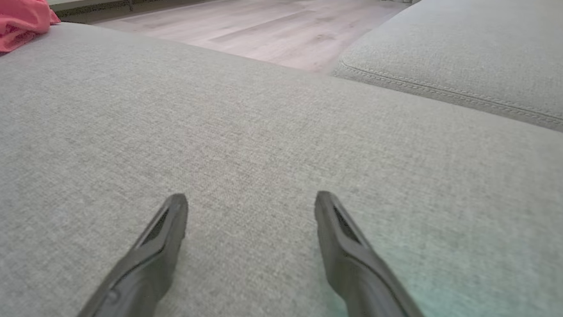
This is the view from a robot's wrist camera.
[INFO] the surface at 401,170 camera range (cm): 14.6
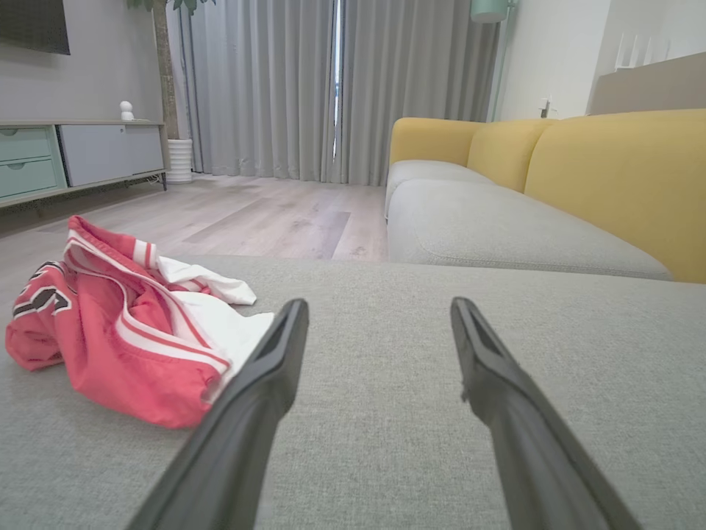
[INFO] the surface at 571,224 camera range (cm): 90.1
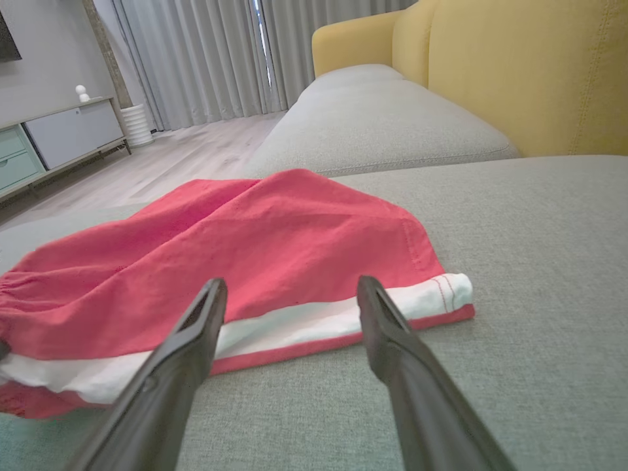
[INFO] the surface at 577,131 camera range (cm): 54.7
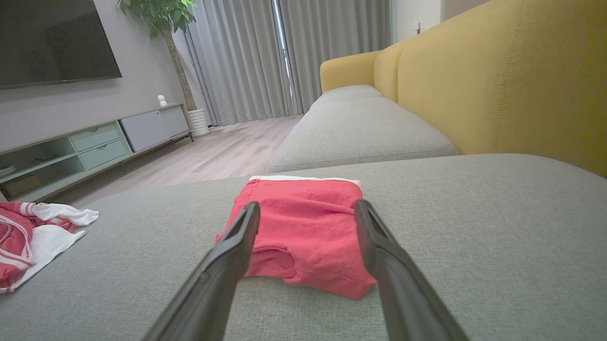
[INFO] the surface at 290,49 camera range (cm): 340.7
